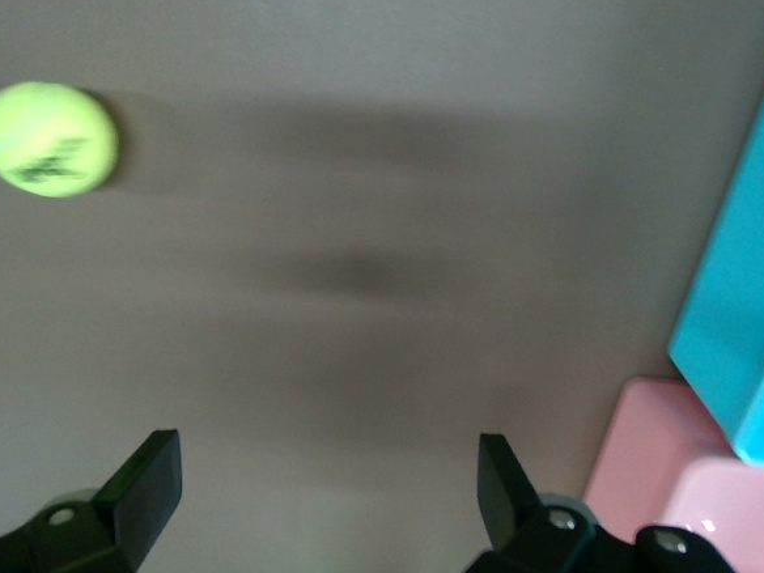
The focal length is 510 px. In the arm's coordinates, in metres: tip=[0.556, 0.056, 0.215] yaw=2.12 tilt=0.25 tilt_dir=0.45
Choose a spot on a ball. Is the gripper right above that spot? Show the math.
Ball: at (46, 135)
Spot straight below the gripper: (356, 239)
Offset right in the picture ≈ -0.177 m
Offset up in the picture ≈ 0.081 m
Picture right, in the arm's axes = (cos(yaw), sin(yaw)) = (cos(2.12), sin(2.12)) = (-0.522, 0.853)
Picture up, in the arm's axes = (-sin(yaw), cos(yaw)) = (-0.853, -0.522)
Move = offset right · picture right + offset up · picture up = -0.177 · (-0.522, 0.853) + 0.081 · (-0.853, -0.522) = (0.023, -0.193) m
New position = tip + move = (0.556, 0.056) + (0.023, -0.193) = (0.579, -0.137) m
Distance to move = √(0.023² + (-0.193)²) = 0.194 m
Lined up (within 0.02 m)? 0.194 ≥ 0.02, so no
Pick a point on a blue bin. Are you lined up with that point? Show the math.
Blue bin: at (726, 343)
Spot straight below the gripper: (356, 239)
Offset right in the picture ≈ 0.242 m
Offset up in the picture ≈ -0.055 m
Picture right, in the arm's axes = (cos(yaw), sin(yaw)) = (cos(2.12), sin(2.12)) = (-0.522, 0.853)
Picture up, in the arm's axes = (-sin(yaw), cos(yaw)) = (-0.853, -0.522)
Move = offset right · picture right + offset up · picture up = 0.242 · (-0.522, 0.853) + (-0.055) · (-0.853, -0.522) = (-0.079, 0.235) m
New position = tip + move = (0.556, 0.056) + (-0.079, 0.235) = (0.477, 0.291) m
Distance to move = √((-0.079)² + 0.235²) = 0.248 m
Lined up (within 0.02 m)? 0.248 ≥ 0.02, so no
